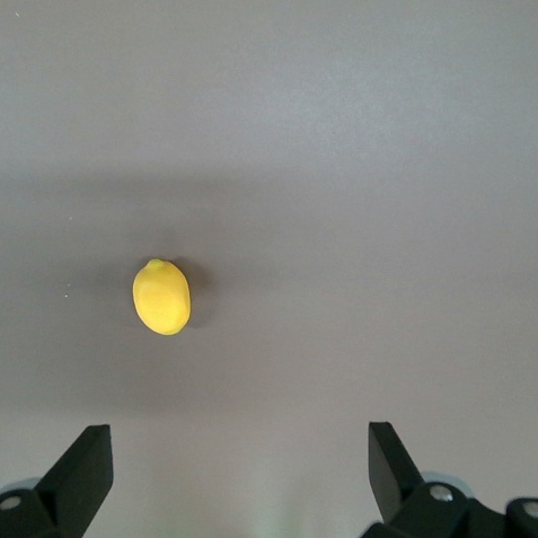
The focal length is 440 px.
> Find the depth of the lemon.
19.0 in
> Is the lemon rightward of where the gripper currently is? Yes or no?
no
